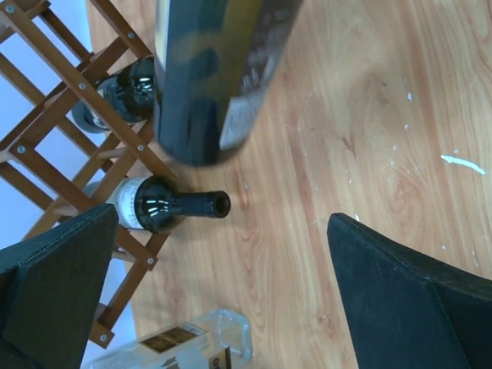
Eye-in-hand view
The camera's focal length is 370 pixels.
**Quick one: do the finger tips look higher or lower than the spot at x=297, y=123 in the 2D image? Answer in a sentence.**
The finger tips are lower in the 2D image.

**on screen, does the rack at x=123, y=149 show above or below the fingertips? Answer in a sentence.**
The rack at x=123, y=149 appears above the fingertips in the photo.

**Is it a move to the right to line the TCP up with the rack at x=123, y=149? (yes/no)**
no

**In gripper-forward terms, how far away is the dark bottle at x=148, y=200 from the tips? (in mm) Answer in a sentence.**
Depth-wise, along the approach, the dark bottle at x=148, y=200 lies in front of the fingers by 174mm.

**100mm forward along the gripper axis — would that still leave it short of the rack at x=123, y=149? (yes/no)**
yes

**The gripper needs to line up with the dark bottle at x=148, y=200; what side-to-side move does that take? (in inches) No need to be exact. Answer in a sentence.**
To line the gripper up with the dark bottle at x=148, y=200, it needs to move 4in left.

